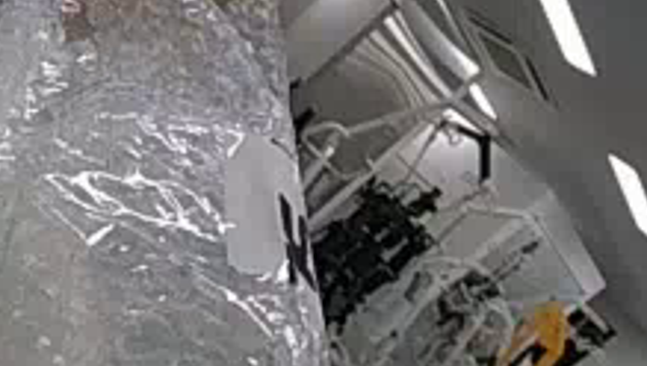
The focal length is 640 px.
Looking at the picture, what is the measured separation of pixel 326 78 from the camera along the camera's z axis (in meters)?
5.095

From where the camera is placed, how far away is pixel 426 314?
5.145 m

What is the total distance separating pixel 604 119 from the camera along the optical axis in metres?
4.805

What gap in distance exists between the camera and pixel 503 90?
605.6 centimetres

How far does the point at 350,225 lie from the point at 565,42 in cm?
208.4

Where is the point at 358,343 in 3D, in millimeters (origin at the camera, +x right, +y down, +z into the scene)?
(269, 1311, 5237)

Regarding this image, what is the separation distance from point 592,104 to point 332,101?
188.1 cm

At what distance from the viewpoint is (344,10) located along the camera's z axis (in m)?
4.963

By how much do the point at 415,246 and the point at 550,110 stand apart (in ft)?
8.756

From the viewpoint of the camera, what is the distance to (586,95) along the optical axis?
474.2 cm

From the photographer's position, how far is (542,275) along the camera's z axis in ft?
22.340

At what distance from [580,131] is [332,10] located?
7.239ft

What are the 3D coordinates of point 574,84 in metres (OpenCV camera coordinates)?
(1.735, -0.691, 4.747)

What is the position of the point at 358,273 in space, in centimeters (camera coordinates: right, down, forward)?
(17.0, 46.8, 335.1)

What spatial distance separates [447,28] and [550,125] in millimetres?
1227

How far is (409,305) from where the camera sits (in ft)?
16.871

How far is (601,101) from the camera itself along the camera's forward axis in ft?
15.079
